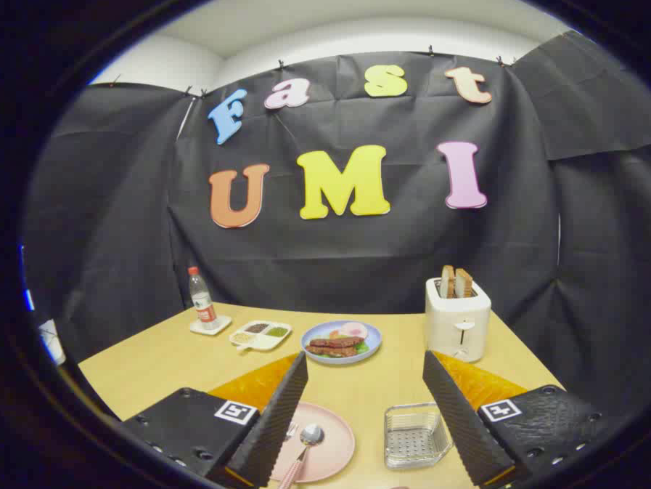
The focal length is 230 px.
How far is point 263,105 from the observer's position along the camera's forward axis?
0.879 m

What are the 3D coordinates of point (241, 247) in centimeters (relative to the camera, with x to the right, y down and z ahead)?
(-35.1, 1.1, 92.7)

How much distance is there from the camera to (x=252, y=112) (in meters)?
0.892

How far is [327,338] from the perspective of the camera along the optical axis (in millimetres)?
563

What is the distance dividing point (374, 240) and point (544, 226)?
694 mm

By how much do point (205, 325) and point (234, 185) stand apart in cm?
63.9

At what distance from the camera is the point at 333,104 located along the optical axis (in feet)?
2.659

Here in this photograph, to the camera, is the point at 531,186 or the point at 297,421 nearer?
the point at 297,421

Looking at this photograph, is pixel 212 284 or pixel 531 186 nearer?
pixel 531 186

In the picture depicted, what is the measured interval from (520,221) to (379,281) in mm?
606

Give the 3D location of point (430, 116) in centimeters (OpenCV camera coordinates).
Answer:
(38.5, -59.8, 73.0)

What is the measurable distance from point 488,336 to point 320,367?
0.417 metres

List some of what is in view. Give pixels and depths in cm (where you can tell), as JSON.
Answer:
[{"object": "pink plate", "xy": [328, 444]}, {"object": "fork", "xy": [291, 431]}, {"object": "toaster", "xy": [457, 322], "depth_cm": 34.7}, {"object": "wire cutlery holder", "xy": [416, 437]}, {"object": "wooden table", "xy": [190, 364], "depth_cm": 43.9}, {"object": "counter", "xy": [154, 364]}]

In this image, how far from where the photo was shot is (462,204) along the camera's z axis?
718mm

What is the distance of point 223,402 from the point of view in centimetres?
6.8

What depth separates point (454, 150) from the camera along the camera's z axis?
71.3cm

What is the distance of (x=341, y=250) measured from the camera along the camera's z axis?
836 millimetres

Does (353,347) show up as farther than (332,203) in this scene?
No
